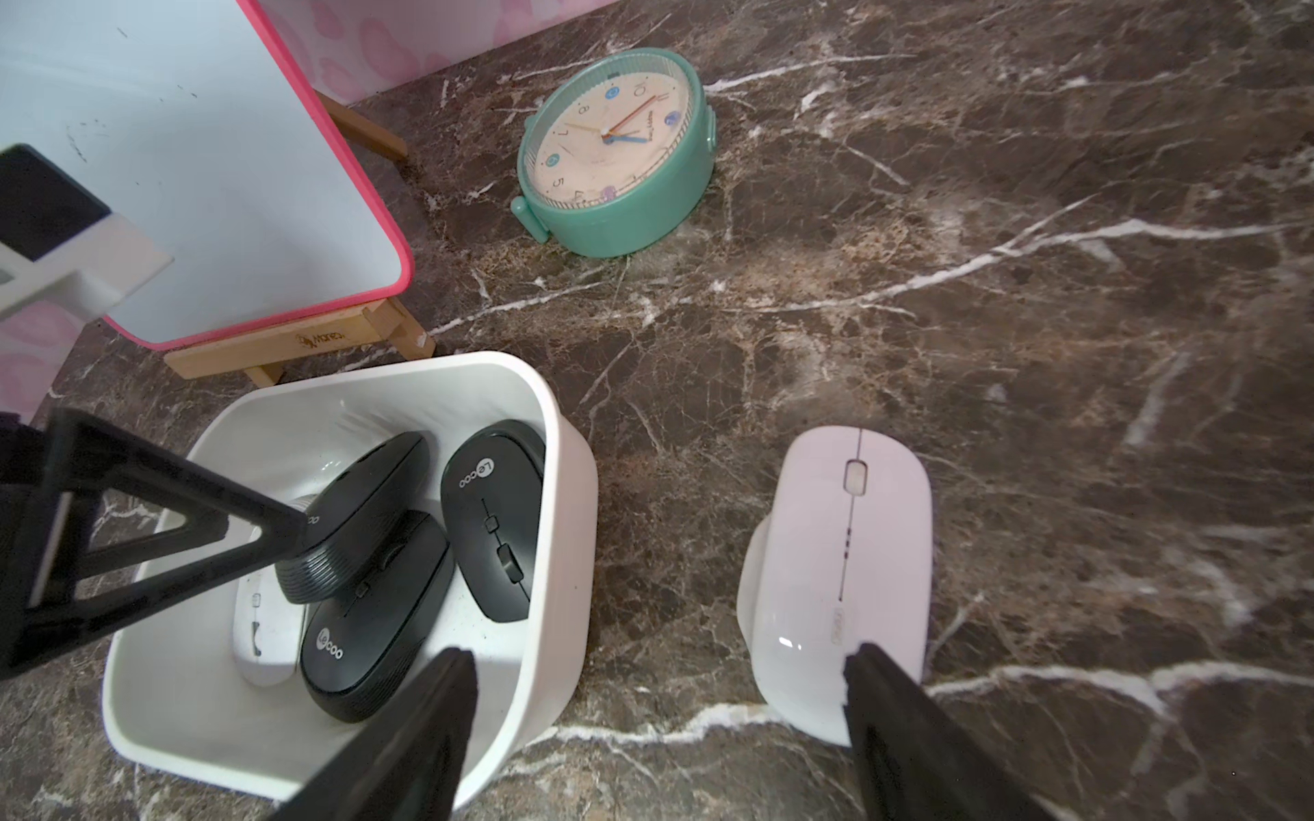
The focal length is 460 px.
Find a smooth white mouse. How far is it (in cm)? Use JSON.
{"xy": [837, 562], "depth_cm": 16.6}
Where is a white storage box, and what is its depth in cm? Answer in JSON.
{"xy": [212, 728], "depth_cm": 23.0}
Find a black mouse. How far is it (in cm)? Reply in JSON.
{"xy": [495, 466], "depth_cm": 23.0}
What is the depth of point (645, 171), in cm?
25.9
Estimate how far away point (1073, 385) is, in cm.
18.8
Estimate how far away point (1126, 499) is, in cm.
17.0
